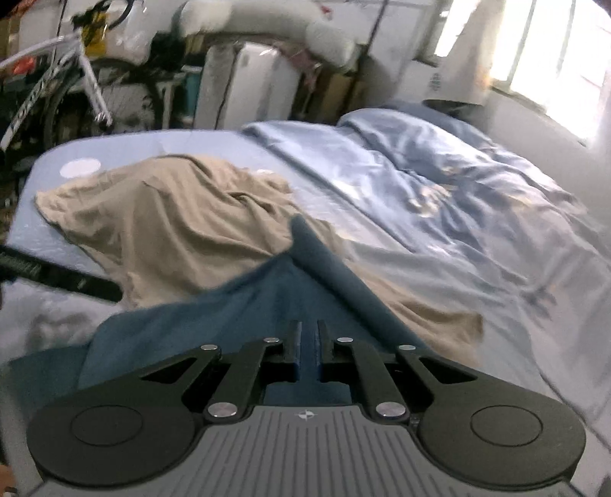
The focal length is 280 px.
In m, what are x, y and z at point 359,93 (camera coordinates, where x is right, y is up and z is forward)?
(0.278, 0.839, 1.265)

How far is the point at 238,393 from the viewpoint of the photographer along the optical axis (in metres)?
0.062

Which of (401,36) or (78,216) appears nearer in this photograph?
(78,216)

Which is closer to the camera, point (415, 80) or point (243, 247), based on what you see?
point (243, 247)

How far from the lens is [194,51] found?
44.34 inches

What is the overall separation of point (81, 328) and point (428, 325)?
38.5cm

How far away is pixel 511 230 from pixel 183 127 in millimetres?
1532

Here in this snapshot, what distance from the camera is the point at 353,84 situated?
1.209 m

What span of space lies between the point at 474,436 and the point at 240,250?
0.913 ft

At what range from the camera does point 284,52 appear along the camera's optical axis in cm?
92.0

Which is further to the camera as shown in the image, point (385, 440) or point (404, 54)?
point (404, 54)

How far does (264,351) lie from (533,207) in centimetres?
79.9

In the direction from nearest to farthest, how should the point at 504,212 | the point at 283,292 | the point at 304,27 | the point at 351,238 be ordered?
the point at 283,292, the point at 351,238, the point at 504,212, the point at 304,27

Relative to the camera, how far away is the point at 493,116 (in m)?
0.903

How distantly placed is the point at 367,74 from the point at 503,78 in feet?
2.405

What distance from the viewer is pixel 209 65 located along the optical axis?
3.294 ft

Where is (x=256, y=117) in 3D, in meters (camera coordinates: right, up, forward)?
(-0.203, 0.583, 1.069)

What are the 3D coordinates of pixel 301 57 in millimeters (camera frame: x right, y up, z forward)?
(-13, 814, 949)

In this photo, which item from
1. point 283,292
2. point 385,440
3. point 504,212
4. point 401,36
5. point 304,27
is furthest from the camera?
point 401,36

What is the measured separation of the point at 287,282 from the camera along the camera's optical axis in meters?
0.265

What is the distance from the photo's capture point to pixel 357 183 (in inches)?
26.26

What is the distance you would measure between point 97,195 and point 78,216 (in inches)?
1.90

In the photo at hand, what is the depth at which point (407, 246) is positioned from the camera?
0.497 metres
